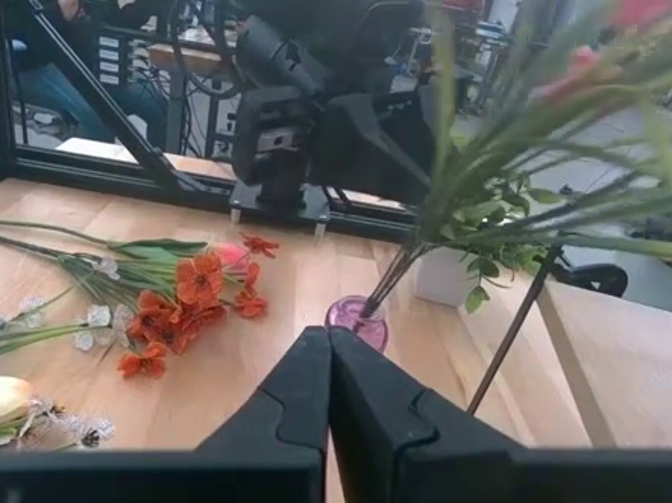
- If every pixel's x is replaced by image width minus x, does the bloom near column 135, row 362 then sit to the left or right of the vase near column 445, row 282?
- Right
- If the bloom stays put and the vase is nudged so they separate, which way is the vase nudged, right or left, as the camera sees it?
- Right
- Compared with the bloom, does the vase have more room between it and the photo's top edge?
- No
